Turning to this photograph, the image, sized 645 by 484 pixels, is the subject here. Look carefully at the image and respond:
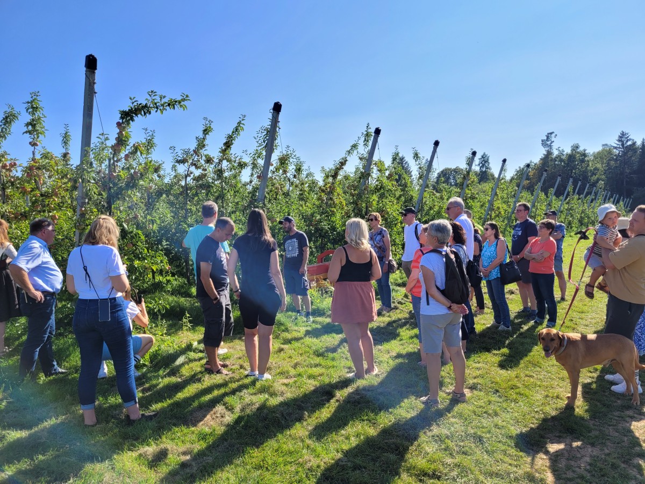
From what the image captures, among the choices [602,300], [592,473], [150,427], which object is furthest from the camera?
[602,300]

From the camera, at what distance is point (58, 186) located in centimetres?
528

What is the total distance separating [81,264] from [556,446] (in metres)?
3.91

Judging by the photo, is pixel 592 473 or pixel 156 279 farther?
pixel 156 279

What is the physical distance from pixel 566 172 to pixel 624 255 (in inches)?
2618

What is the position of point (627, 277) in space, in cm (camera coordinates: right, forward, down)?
(291, 360, 34)

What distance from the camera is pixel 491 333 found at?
5.38m

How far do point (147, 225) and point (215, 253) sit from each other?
1.52 metres

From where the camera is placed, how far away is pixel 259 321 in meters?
3.76

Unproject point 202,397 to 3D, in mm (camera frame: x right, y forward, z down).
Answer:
(-1148, 3602, 1487)

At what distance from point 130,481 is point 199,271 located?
5.89 feet

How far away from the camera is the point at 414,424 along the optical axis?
317 cm

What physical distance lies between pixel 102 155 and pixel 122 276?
5.86 ft

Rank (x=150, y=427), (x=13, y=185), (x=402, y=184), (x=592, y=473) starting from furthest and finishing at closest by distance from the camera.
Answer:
(x=402, y=184), (x=13, y=185), (x=150, y=427), (x=592, y=473)

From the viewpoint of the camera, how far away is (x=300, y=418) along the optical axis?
3287 mm

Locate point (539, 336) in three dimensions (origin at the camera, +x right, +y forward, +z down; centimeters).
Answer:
(203, 352, 89)

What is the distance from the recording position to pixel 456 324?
340 cm

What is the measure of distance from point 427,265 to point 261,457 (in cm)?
200

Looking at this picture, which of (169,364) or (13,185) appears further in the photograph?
(13,185)

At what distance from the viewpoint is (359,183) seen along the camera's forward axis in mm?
9094

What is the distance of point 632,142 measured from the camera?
240 feet

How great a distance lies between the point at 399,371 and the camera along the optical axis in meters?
4.23

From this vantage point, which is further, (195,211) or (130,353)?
(195,211)
